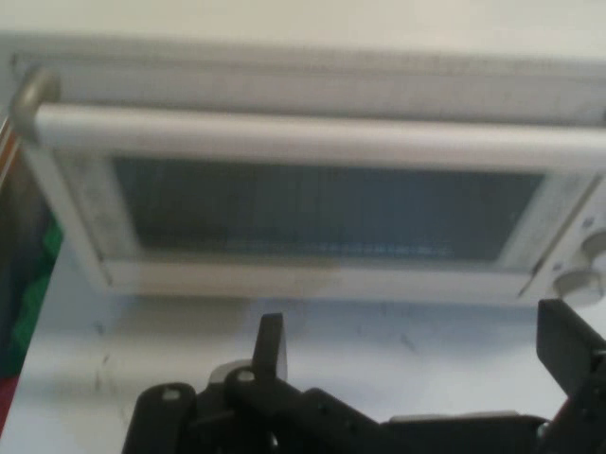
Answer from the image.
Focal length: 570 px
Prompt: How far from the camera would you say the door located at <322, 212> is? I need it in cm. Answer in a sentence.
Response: The camera sees the door located at <322, 212> at a depth of 47.2 cm.

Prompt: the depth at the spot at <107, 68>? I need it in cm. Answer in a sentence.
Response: Measured from the camera, the spot at <107, 68> is 35.2 cm away.

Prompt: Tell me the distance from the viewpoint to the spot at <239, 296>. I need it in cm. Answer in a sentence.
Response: The range from the camera to the spot at <239, 296> is 55.6 cm.

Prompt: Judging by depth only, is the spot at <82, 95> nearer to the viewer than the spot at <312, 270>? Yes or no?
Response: Yes

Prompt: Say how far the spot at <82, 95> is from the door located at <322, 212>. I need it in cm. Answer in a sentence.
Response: Measured point to point, the spot at <82, 95> and the door located at <322, 212> are 20.2 cm apart.

